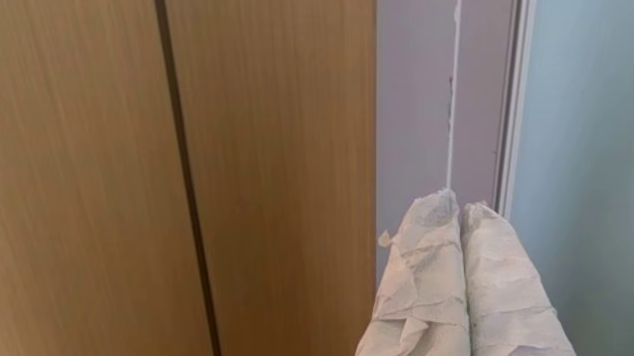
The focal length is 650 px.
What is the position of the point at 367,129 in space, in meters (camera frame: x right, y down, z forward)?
(0.038, -0.035, 0.481)

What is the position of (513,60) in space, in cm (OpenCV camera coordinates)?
(17.0, -10.2, 55.7)

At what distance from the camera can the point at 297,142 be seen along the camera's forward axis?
0.502 m

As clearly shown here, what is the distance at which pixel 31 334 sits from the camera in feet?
2.128

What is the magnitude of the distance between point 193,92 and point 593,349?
1.677 ft

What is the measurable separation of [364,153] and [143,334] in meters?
0.299

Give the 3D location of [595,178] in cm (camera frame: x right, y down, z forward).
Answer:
(26.7, 0.0, 59.8)

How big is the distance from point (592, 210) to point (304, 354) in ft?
1.033

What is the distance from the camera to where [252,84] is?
0.492 m

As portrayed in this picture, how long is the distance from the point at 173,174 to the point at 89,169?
0.072 metres

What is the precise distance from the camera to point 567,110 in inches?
22.60

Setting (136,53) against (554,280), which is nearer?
(136,53)

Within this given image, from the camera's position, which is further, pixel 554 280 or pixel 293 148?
pixel 554 280

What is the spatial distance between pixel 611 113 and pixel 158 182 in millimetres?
401

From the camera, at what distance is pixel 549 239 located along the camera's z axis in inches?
24.94

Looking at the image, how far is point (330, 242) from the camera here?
0.534 meters

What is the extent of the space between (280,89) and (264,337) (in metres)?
0.242

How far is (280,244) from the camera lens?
54.8cm

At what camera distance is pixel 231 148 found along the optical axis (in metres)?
0.518

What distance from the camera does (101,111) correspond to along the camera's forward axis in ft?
1.738
